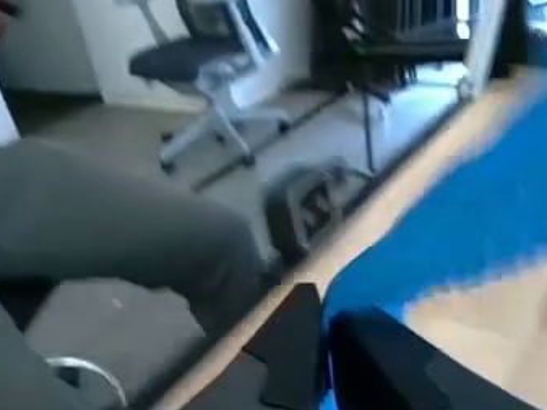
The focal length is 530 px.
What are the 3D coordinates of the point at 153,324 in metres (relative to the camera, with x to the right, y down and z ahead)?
(-0.345, 0.346, 1.503)

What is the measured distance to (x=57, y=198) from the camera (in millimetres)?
689

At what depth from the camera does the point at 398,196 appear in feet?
1.329

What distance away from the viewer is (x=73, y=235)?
2.265ft

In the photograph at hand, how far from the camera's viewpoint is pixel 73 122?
3421 mm

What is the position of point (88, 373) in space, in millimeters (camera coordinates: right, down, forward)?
(-431, 394, 1213)

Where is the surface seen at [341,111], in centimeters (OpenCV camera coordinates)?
(35.8, -49.2, 275.1)

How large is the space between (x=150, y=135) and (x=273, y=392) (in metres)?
2.955

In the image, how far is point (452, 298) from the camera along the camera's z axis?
0.294 metres

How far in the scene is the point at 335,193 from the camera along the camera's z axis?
361 millimetres

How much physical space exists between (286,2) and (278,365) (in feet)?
10.250

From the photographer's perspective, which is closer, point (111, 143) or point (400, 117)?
point (400, 117)

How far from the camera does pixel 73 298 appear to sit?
1.692m

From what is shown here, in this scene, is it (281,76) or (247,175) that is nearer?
(247,175)

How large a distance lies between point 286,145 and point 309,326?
2.433 metres

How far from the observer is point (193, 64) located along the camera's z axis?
2206 mm

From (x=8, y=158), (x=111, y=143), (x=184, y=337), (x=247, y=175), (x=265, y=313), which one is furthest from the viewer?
(x=111, y=143)

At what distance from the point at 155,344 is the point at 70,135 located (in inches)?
83.96

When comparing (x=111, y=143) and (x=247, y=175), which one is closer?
(x=247, y=175)

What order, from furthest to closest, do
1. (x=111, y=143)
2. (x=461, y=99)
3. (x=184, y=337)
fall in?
(x=111, y=143) > (x=184, y=337) > (x=461, y=99)

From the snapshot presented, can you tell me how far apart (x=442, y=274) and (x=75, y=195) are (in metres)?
0.674

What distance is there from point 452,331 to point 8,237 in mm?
580

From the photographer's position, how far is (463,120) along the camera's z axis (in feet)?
1.681
